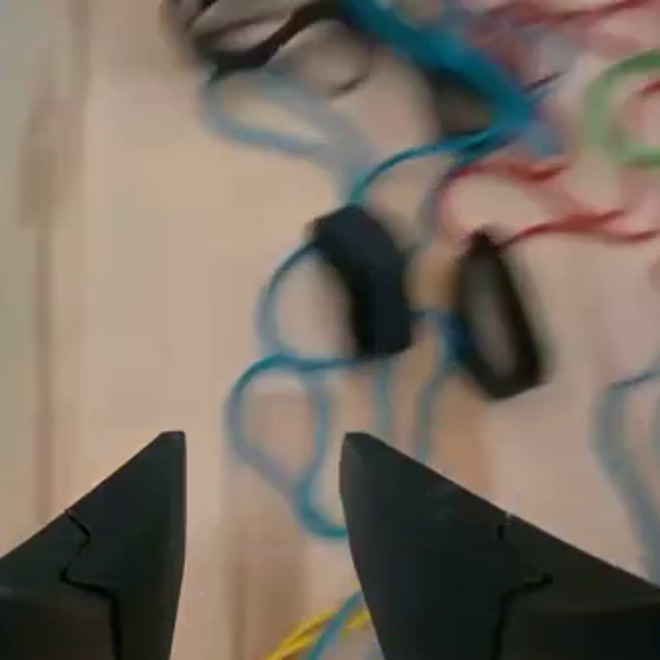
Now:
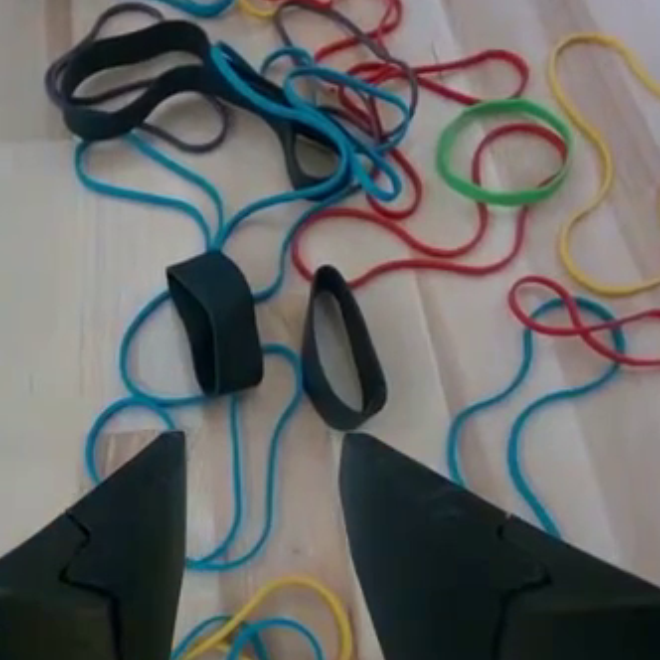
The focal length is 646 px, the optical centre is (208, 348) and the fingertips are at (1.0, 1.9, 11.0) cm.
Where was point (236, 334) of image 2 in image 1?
[382, 296]
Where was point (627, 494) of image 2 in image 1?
out of view
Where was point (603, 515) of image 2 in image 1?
out of view
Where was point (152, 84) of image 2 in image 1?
[284, 18]
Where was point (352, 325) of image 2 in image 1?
[509, 292]
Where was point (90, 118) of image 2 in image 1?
[218, 51]
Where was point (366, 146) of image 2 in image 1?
[513, 95]
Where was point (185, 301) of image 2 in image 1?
[335, 258]
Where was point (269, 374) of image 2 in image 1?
[418, 340]
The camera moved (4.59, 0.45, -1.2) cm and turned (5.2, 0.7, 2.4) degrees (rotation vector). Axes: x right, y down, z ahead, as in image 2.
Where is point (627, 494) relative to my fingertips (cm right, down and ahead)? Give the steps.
Match in image 1: out of view, so can't triangulate
Depth ≈ 21.9 cm
Right of the camera ≈ 14.4 cm
Down from the camera ≈ 5.0 cm
From the fingertips = (right, down, depth) - fingertips = (14.4, 5.0, 21.9) - (1.0, 1.9, 11.0) = (13.4, 3.1, 10.9) cm
Would the fingertips close on that exact spot? no
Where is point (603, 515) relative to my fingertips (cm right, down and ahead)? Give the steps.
Match in image 1: out of view, so can't triangulate
Depth ≈ 21.6 cm
Right of the camera ≈ 13.4 cm
Down from the camera ≈ 5.7 cm
From the fingertips = (right, down, depth) - fingertips = (13.4, 5.7, 21.6) - (1.0, 1.9, 11.0) = (12.4, 3.8, 10.6) cm
Would the fingertips close on that exact spot? no
